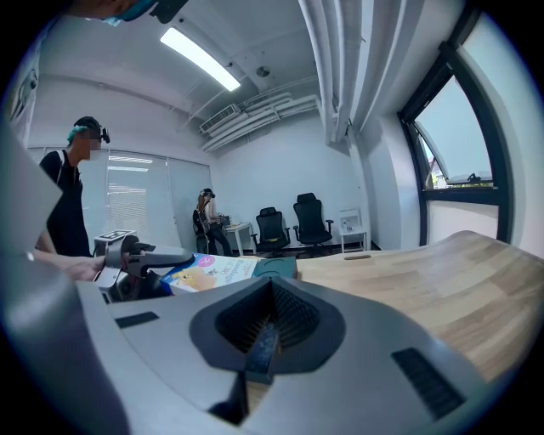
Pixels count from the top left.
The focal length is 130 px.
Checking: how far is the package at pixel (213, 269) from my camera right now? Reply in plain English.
I'd say 0.6 ft.
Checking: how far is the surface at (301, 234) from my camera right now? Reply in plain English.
I'd say 7.3 ft.
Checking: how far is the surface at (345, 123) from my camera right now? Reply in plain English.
I'd say 4.6 ft.
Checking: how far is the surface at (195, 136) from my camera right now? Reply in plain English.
I'd say 8.7 ft.
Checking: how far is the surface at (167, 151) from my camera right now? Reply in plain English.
I'd say 6.8 ft.
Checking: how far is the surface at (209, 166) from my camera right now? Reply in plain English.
I'd say 10.0 ft.
